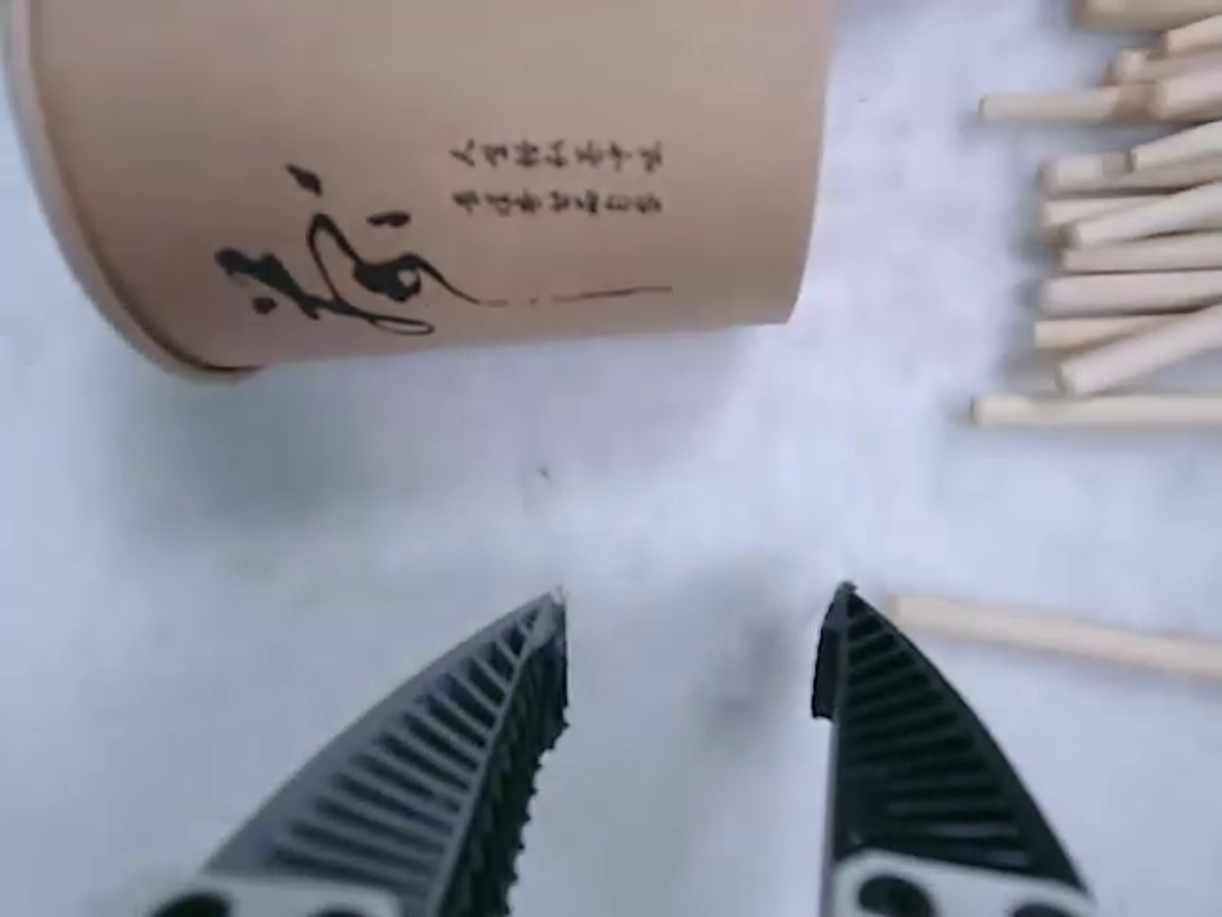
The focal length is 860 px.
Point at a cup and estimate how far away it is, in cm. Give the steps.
Position in the image: (442, 170)
Edges: (35, 188), (816, 188)
Apparent span = 816 − 35 = 781 px
Physical span ≈ 8.1 cm
Distance = focal length × physical span ÷ apparent span = 860 × 8.1 ÷ 781 = 8.9 cm
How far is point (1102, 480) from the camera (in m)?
0.135
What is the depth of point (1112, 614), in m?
0.132
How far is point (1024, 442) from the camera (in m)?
0.138
